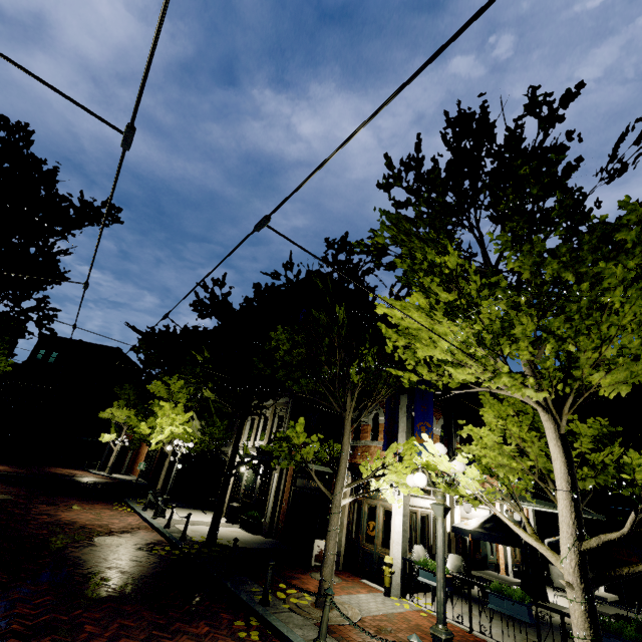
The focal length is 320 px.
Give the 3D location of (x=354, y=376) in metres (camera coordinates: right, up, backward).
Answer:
(0.95, -1.58, -9.10)

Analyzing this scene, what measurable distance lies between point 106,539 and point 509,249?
14.2 m

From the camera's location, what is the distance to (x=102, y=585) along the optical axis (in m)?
7.18

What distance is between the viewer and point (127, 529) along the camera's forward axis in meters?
12.5

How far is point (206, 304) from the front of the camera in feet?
50.4

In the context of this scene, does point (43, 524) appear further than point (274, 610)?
Yes

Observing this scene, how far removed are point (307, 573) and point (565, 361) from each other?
985 cm

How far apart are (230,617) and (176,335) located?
50.9 feet

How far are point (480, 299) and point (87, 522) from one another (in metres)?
16.0

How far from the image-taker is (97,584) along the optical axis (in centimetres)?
719

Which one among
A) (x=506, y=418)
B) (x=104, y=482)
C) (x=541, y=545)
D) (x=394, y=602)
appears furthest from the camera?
(x=104, y=482)

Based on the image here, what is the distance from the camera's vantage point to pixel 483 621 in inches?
339

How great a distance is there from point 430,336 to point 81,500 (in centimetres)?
2028

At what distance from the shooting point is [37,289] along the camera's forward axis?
15797 millimetres

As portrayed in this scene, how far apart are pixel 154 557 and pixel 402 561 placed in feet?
24.6

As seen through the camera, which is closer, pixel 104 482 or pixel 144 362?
pixel 144 362

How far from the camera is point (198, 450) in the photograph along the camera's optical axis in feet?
39.1

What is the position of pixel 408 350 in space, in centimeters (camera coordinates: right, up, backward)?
(194, -65, -708)

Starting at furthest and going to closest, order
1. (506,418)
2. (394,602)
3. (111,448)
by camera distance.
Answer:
(111,448) → (394,602) → (506,418)

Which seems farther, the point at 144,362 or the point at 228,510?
the point at 144,362

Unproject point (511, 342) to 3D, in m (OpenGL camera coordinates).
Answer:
(2.87, -0.33, -4.84)

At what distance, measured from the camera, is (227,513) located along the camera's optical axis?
16547 mm

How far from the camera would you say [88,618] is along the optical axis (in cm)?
575
